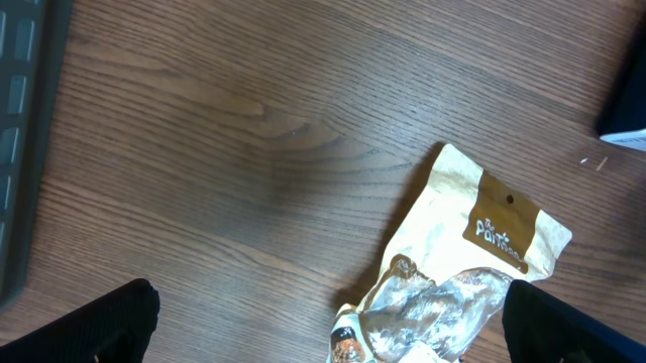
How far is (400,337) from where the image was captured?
28.8 cm

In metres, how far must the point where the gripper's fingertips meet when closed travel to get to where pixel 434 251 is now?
0.20

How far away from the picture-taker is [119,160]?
28.3 centimetres

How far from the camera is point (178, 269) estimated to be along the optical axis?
0.30m

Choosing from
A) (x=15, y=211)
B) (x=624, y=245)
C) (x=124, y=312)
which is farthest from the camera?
(x=624, y=245)

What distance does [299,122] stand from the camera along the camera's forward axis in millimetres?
277

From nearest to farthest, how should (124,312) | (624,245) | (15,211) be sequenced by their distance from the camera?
(124,312) → (15,211) → (624,245)

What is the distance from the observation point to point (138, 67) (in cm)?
26.7

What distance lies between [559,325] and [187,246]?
11.50 inches

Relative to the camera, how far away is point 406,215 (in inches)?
11.59

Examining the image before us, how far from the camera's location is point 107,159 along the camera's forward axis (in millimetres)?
283

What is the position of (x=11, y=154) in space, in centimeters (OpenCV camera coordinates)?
(-23.2, -2.0, 24.0)

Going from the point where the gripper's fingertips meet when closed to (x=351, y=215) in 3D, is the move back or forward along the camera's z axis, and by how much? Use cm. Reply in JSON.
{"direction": "forward", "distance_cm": 20.0}

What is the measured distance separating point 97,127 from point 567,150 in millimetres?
407

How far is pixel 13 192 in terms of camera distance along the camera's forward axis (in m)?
0.26

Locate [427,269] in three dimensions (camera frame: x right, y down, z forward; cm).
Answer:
(8.6, 7.3, 27.5)

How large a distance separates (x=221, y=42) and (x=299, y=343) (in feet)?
0.93

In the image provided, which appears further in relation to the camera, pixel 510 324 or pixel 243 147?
pixel 243 147

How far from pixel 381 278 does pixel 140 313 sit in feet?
0.74

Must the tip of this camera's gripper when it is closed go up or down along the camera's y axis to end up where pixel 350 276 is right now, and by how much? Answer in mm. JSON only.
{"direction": "down", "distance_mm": 55}

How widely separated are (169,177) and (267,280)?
0.13 meters

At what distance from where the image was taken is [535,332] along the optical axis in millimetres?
78

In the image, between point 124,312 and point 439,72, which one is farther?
point 439,72

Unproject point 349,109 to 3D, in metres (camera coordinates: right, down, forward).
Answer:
(0.021, -0.061, 0.276)

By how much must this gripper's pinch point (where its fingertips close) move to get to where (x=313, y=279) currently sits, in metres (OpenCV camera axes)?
(-0.010, 0.058, 0.213)

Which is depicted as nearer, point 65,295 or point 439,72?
point 439,72

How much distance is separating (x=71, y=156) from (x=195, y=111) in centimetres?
11.8
